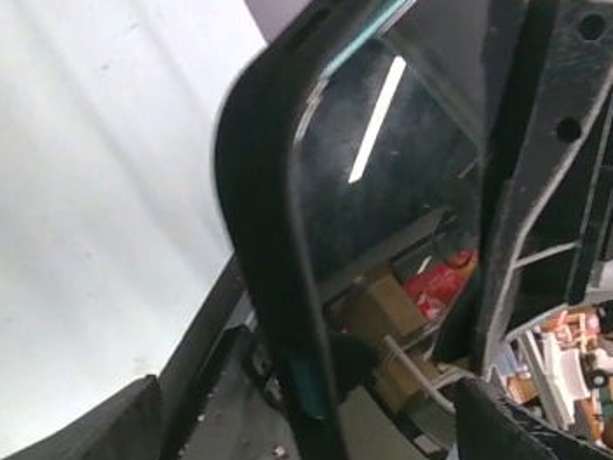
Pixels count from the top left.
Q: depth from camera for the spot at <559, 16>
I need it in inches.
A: approximately 8.7 inches
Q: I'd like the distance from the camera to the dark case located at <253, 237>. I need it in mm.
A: approximately 93 millimeters
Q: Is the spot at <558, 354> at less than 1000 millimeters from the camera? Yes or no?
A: no
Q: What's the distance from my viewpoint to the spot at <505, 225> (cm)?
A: approximately 19.6 centimeters
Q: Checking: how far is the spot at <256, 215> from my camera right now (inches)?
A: approximately 3.6 inches
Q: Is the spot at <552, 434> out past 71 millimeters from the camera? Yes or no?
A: yes
